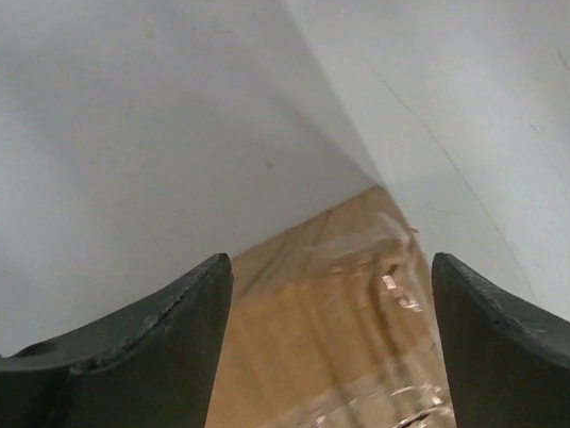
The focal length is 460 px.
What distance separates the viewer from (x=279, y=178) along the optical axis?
37.2cm

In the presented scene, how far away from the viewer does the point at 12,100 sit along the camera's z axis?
392 mm

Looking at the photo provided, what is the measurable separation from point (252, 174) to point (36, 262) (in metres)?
0.20

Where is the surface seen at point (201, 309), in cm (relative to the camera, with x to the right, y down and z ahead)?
(-2.1, 2.5, 12.3)

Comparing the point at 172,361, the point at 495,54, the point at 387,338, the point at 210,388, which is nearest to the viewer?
the point at 172,361

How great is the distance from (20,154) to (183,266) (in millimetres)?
160

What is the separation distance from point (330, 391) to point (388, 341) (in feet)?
0.10

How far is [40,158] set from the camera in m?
0.40

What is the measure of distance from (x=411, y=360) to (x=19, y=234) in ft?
1.19

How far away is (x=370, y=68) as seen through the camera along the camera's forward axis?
34.8 cm

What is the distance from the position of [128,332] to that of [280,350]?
93 millimetres

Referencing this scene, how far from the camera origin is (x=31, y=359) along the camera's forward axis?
0.236ft

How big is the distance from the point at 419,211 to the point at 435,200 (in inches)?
0.60

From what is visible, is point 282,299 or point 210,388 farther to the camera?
point 282,299

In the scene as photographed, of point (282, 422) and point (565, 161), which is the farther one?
point (565, 161)

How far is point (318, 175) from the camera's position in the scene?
0.37m

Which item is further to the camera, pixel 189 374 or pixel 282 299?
pixel 282 299

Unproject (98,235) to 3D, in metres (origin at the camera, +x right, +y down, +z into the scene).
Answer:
(-0.154, 0.018, 0.400)

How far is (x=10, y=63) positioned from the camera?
15.24 inches

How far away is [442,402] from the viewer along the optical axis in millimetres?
168

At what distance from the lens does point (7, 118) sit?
39.5 centimetres

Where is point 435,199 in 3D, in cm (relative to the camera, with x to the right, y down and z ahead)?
(12.2, -1.2, 35.7)

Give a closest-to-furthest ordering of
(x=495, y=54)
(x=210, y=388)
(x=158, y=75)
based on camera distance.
(x=210, y=388), (x=495, y=54), (x=158, y=75)
